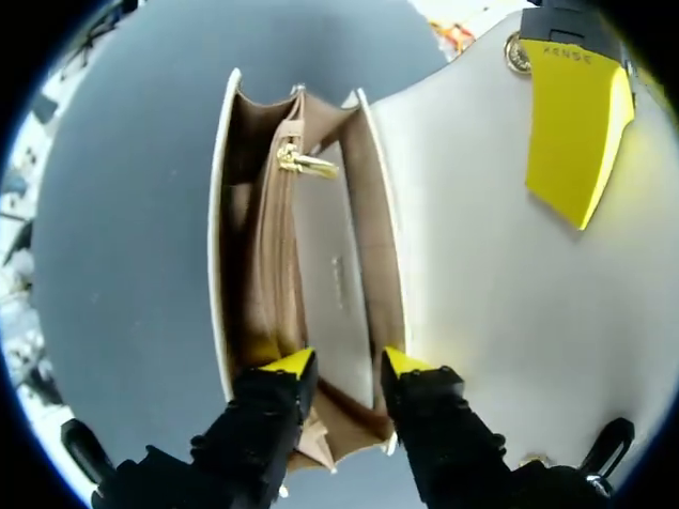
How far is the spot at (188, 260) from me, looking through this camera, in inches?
That's 6 in.
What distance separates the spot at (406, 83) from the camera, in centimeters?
Depth: 27 cm.
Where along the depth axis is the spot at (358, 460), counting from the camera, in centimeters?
22 cm, roughly.
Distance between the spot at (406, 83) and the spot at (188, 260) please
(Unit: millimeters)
Around 373 mm.
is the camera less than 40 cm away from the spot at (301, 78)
yes
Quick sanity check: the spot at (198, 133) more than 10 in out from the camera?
no
